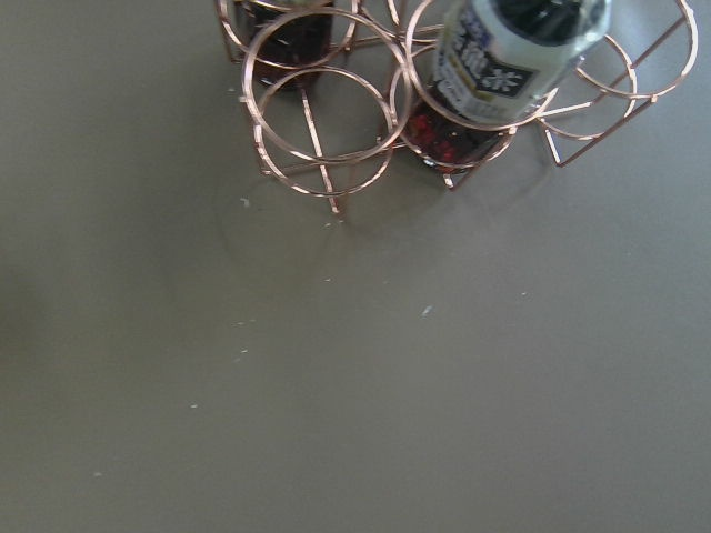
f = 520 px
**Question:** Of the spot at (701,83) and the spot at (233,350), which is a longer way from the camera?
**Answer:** spot at (701,83)

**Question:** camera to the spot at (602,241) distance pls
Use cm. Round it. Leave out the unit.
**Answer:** 40

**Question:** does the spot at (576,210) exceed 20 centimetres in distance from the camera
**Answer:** yep

